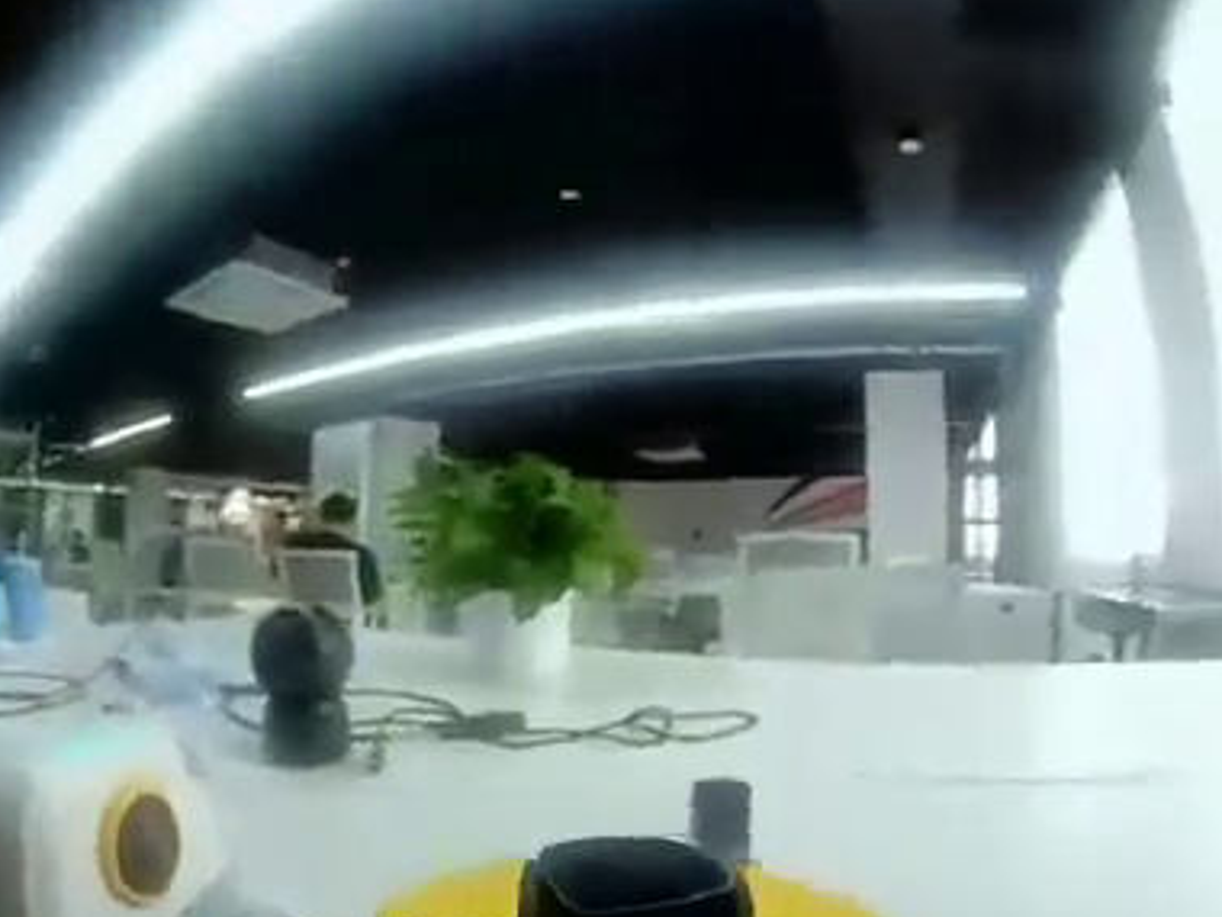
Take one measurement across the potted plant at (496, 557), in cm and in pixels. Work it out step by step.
True size ≈ 24.4 cm
Edge pixels: (453, 608), (568, 473)
Apparent size = sqrt((568 - 453)^2 + (608 - 473)^2) = 177 px
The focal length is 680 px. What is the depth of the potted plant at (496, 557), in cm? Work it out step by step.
Depth = focal length * true size / apparent size = 680 * 24.4 / 177 = 93.7 cm
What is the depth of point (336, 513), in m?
3.576
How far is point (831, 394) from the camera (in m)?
5.454
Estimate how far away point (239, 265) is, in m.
2.997
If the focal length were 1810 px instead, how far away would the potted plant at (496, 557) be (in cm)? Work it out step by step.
Depth = focal length * true size / apparent size = 1810 * 24.4 / 177 = 249.5 cm
